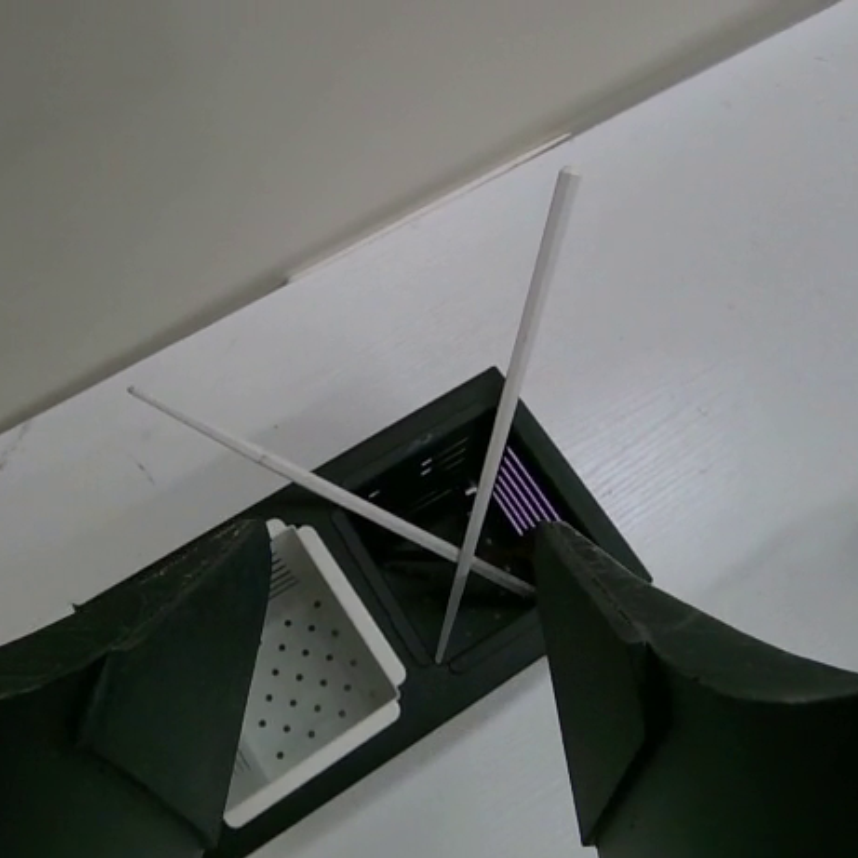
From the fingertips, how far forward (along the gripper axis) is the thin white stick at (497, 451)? 10.5 centimeters
